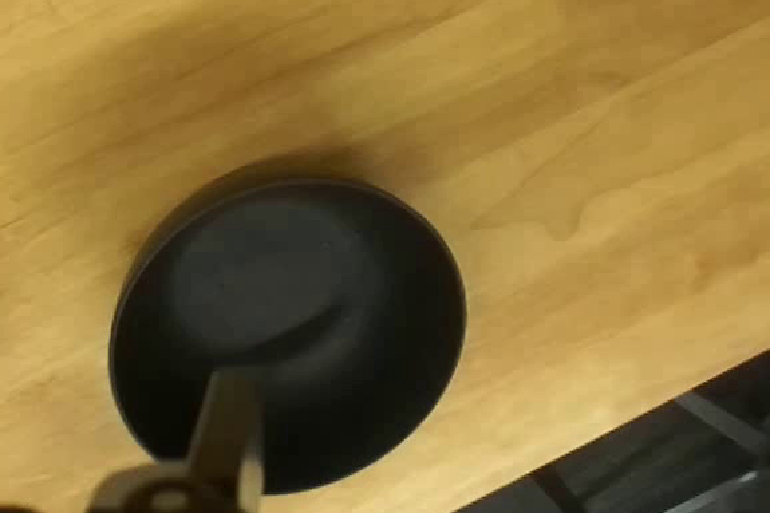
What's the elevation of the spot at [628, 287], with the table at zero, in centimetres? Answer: 0.0
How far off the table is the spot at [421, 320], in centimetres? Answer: 4.2
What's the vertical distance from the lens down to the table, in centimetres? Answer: 43.8
